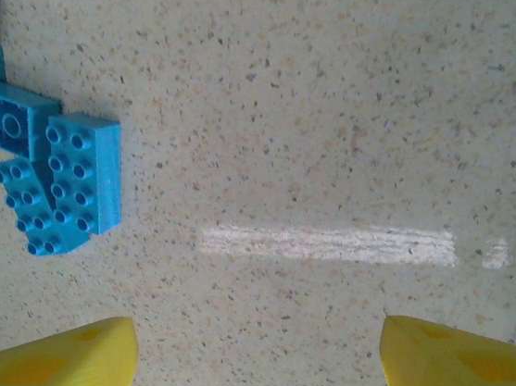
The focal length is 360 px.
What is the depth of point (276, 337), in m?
0.213
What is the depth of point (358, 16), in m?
0.142
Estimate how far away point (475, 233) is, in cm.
15.5
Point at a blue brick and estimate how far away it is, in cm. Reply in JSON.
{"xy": [85, 163], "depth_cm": 18.9}
